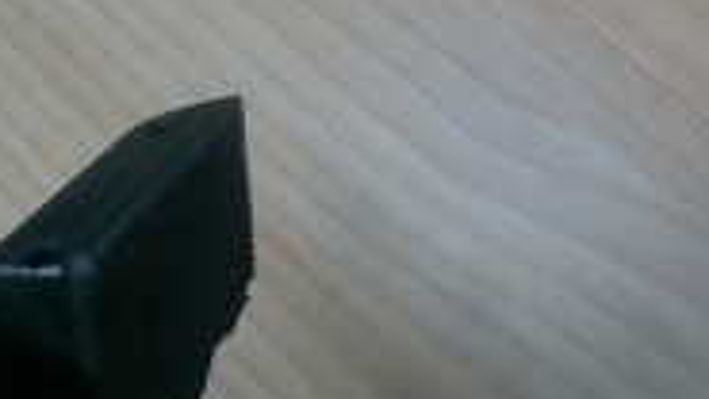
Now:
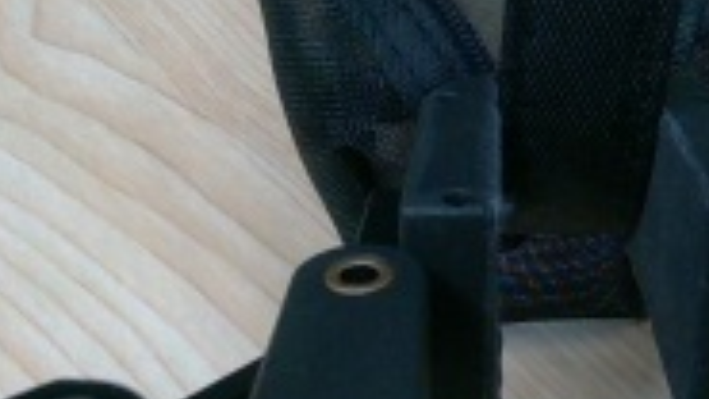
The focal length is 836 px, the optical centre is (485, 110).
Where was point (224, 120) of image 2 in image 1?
out of view
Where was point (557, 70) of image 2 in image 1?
out of view
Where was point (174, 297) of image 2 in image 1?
out of view
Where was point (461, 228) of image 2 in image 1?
on the gripper
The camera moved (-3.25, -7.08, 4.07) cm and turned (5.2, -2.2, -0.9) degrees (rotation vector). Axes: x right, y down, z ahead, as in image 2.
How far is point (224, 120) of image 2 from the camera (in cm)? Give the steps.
Match in image 1: out of view, so can't triangulate
Depth by eye ≈ 18.8 cm
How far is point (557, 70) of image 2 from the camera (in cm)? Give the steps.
Match in image 1: out of view, so can't triangulate
Depth by eye ≈ 8.6 cm
